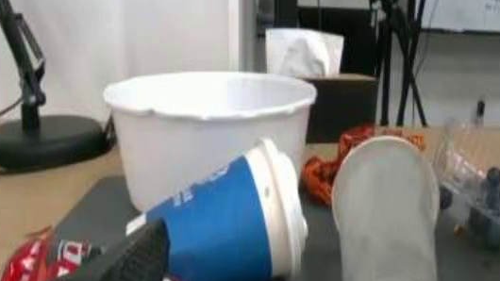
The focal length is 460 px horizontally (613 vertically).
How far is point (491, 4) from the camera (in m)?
2.602
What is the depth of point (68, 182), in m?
0.552
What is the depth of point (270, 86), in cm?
59.4
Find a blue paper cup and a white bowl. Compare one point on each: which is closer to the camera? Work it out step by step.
Blue paper cup: at (238, 229), depth: about 32.6 cm
White bowl: at (184, 123), depth: about 40.8 cm
Depths: 32.6 < 40.8
Closer to the camera: blue paper cup
